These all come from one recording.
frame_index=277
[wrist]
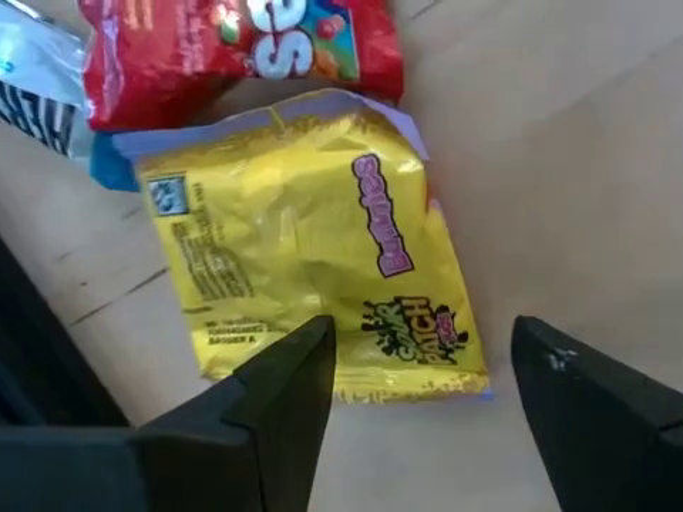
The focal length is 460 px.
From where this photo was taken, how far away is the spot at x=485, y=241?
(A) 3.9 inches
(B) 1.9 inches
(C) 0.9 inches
A
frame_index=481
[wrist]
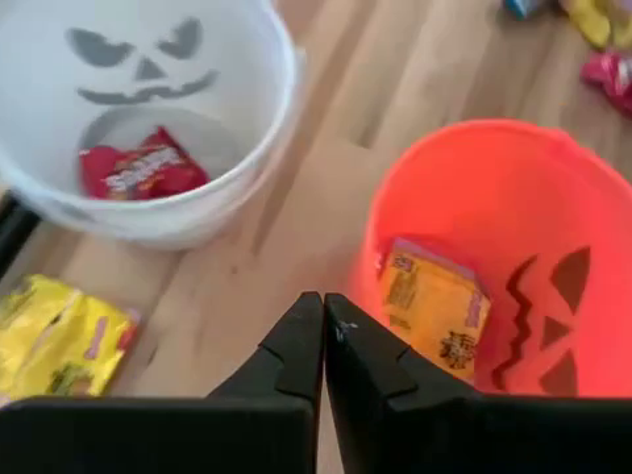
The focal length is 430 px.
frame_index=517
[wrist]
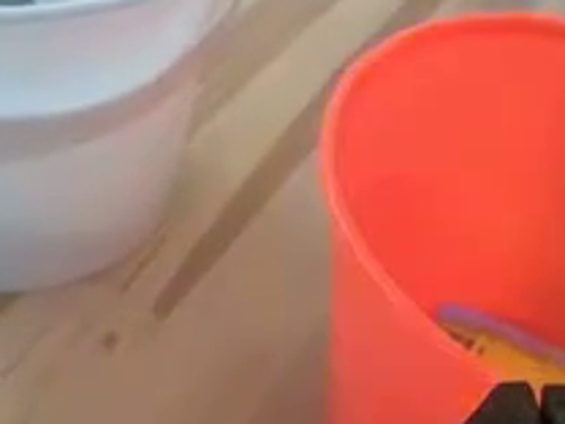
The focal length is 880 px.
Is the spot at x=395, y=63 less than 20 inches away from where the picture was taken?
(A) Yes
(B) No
A
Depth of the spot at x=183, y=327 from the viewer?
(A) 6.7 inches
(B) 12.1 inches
B
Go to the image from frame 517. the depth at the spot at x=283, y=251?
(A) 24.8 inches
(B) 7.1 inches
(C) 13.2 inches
C
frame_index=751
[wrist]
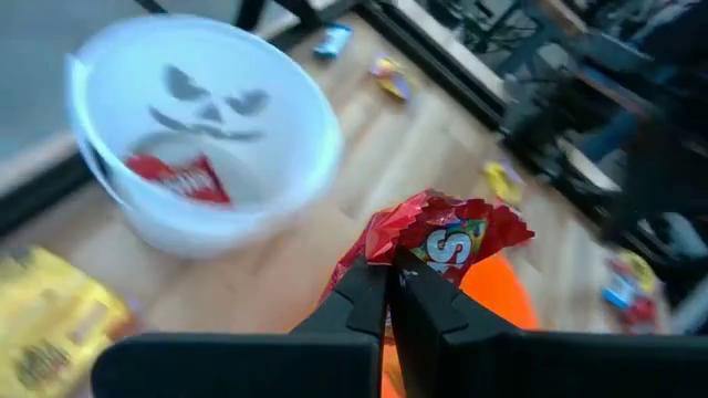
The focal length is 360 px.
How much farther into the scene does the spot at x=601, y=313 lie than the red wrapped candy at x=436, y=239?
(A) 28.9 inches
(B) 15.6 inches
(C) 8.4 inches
B
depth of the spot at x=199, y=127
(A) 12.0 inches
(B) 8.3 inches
A
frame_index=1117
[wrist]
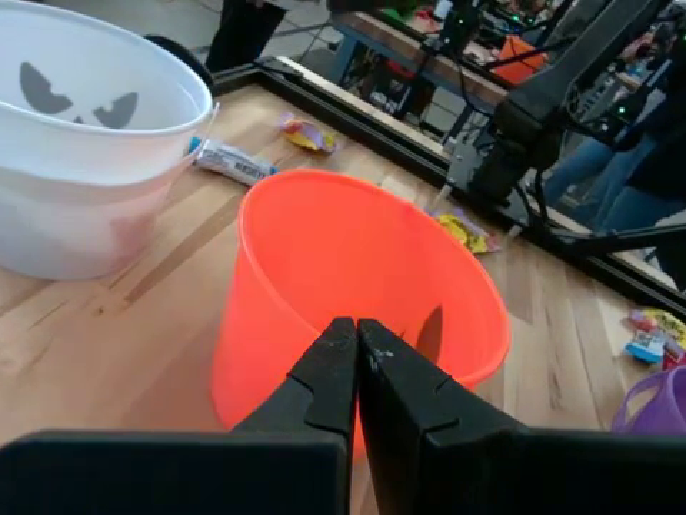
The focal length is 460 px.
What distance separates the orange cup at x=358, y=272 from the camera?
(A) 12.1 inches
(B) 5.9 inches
A
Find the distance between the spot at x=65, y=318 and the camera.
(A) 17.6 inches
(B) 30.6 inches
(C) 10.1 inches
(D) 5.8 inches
C
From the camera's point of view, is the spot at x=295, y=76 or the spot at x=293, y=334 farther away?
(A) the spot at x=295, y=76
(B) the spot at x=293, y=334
A
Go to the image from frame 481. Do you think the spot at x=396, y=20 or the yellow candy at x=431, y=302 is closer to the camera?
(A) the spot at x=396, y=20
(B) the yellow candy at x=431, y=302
B
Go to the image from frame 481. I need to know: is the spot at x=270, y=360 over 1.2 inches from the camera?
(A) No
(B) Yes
B
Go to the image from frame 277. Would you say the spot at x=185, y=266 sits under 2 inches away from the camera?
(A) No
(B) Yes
A
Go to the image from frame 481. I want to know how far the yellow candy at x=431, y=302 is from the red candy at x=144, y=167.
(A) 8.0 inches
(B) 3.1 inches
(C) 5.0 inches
A
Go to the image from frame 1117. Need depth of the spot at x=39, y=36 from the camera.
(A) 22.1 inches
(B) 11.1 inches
B
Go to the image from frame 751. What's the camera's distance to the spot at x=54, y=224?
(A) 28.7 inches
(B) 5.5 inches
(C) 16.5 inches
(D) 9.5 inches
D
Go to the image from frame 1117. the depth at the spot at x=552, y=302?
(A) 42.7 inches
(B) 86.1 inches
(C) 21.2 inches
C
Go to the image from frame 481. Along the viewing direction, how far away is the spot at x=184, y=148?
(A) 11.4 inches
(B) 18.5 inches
A
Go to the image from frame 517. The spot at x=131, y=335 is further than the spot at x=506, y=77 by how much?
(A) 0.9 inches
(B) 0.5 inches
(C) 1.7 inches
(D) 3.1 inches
C
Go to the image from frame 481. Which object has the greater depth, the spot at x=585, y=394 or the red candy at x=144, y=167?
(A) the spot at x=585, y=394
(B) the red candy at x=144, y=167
B
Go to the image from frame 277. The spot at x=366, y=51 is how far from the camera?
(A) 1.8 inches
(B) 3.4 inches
B
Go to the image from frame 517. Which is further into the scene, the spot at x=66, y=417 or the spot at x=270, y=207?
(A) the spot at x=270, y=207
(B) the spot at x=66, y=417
A
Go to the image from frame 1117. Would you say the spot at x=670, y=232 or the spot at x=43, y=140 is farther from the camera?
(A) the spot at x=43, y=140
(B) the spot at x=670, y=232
B
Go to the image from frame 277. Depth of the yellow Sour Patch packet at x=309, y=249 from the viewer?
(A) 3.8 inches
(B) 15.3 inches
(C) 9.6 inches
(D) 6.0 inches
A
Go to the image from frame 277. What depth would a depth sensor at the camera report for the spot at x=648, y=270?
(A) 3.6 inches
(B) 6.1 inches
A
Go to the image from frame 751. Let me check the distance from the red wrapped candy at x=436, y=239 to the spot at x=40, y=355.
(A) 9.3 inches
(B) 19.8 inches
A
